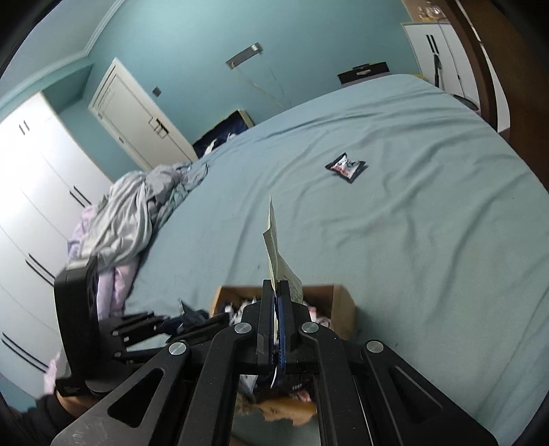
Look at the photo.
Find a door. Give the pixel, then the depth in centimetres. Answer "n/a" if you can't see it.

(134, 120), 186 cm

